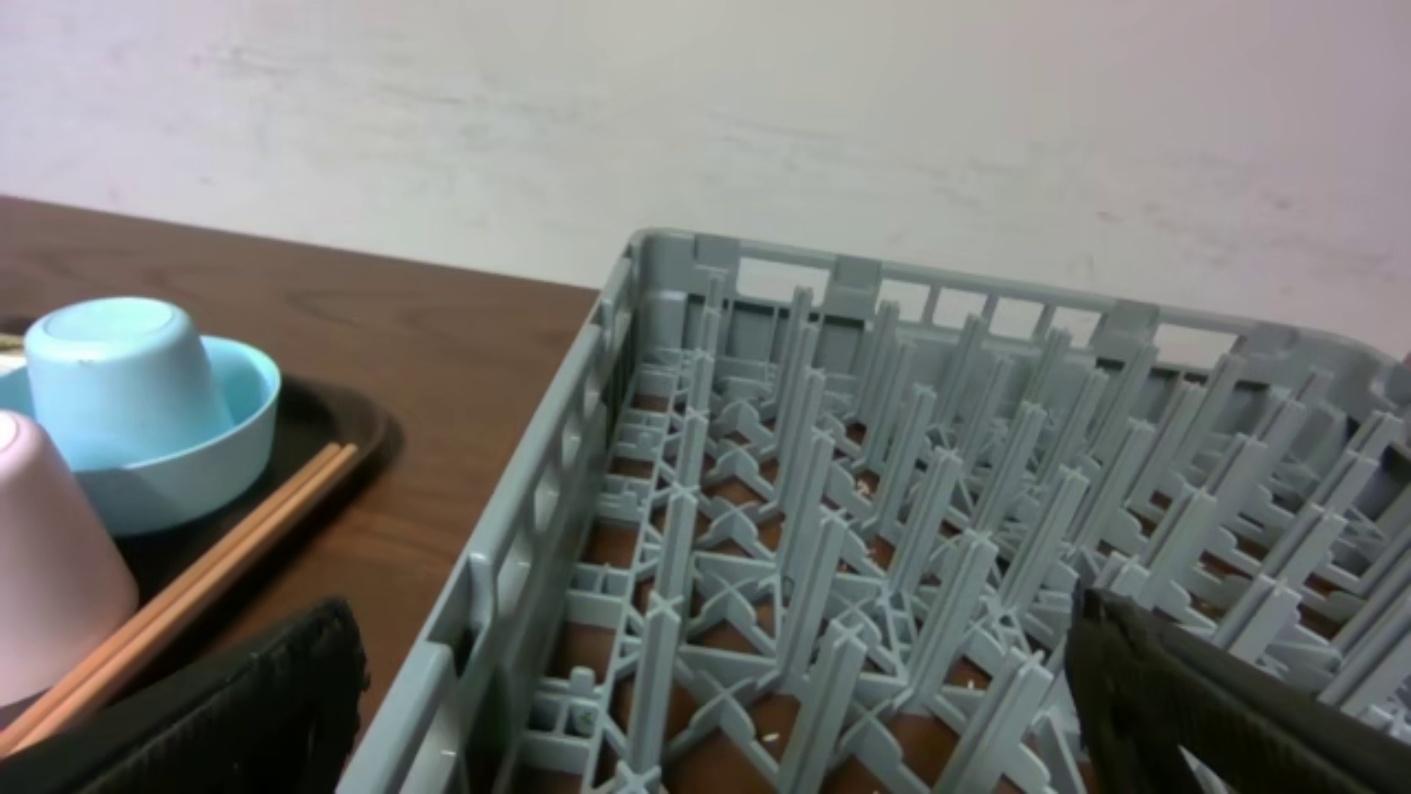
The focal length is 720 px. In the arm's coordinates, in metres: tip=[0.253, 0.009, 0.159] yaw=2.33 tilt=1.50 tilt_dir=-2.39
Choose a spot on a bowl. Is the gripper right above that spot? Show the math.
Bowl: pixel (159, 492)
Going straight down, the gripper lands: below the image
Error right in the image ≈ -0.217 m
Error up in the image ≈ 0.174 m
Image right, in the arm's axes = (cos(yaw), sin(yaw)) = (cos(2.33), sin(2.33)) = (-0.688, 0.725)
Image up, in the arm's axes = (-sin(yaw), cos(yaw)) = (-0.725, -0.688)
Move = error right · image right + error up · image up = -0.217 · (-0.688, 0.725) + 0.174 · (-0.725, -0.688) = (0.023, -0.277) m
New position = tip + move = (0.253, 0.009) + (0.023, -0.277) = (0.276, -0.268) m
Length of the move = √(0.023² + (-0.277)²) = 0.278 m
Lined up (within 0.02 m)? 0.278 ≥ 0.02, so no
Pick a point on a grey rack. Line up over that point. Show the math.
Grey rack: pixel (757, 642)
Going straight down, the gripper lands: below the image
Error right in the image ≈ 0.039 m
Error up in the image ≈ 0.143 m
Image right, in the arm's axes = (cos(yaw), sin(yaw)) = (cos(2.33), sin(2.33)) = (-0.688, 0.725)
Image up, in the arm's axes = (-sin(yaw), cos(yaw)) = (-0.725, -0.688)
Move = error right · image right + error up · image up = 0.039 · (-0.688, 0.725) + 0.143 · (-0.725, -0.688) = (-0.131, -0.070) m
New position = tip + move = (0.253, 0.009) + (-0.131, -0.070) = (0.122, -0.061) m
Length of the move = √((-0.131)² + (-0.070)²) = 0.149 m
Lined up before moving (within 0.02 m)? 0.149 ≥ 0.02, so no
